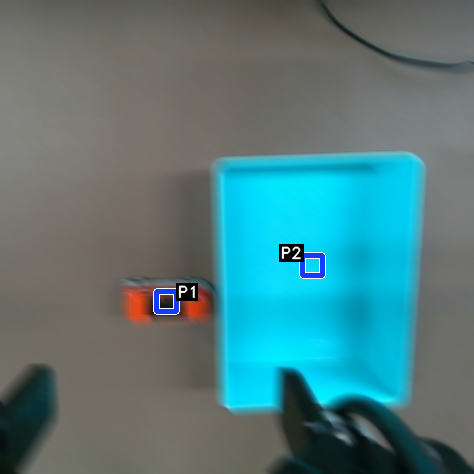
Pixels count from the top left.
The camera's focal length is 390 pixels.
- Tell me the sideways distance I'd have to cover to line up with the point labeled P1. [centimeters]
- Left 2.3 cm.
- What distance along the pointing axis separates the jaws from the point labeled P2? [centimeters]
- 40.2 cm.
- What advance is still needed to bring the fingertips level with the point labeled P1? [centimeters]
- 35.3 cm.
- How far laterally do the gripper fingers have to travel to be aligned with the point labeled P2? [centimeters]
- Right 18.8 cm.
